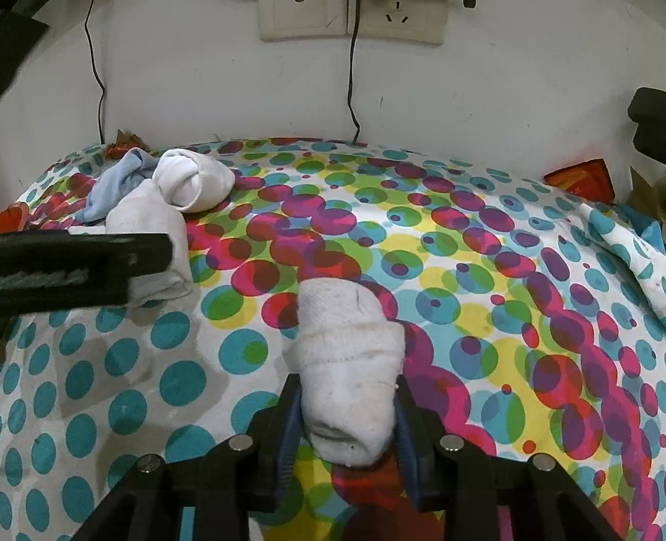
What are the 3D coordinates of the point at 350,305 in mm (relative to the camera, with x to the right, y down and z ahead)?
(7, 13, 118)

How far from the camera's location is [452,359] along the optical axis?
134mm

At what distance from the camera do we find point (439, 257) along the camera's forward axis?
0.184 metres

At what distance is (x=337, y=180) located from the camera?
250 millimetres

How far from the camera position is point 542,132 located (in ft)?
0.778

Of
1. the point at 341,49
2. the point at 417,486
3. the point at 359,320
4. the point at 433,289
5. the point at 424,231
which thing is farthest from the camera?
the point at 341,49

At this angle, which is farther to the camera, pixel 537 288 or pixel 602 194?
pixel 602 194

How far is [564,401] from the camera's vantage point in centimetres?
11.1

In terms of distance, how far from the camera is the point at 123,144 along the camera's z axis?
336mm

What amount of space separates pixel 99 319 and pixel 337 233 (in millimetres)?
165

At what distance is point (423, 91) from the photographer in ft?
0.821

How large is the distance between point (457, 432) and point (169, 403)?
0.128 metres

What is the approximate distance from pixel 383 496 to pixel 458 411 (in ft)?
0.159

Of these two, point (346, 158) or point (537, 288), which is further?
point (346, 158)

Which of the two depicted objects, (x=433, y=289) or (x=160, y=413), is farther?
(x=433, y=289)

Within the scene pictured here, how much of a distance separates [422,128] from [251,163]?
0.551 feet

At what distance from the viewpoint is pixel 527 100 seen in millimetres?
221

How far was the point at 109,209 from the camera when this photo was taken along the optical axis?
8.68 inches

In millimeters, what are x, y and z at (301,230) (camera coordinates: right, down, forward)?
(-21, -26, 204)

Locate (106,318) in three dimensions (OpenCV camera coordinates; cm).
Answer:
(-14.1, 2.6, 15.5)

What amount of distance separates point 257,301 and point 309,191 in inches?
4.38

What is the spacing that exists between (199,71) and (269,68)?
87 mm

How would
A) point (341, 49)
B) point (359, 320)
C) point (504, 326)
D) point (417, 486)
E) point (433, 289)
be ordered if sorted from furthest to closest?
point (341, 49), point (433, 289), point (504, 326), point (359, 320), point (417, 486)
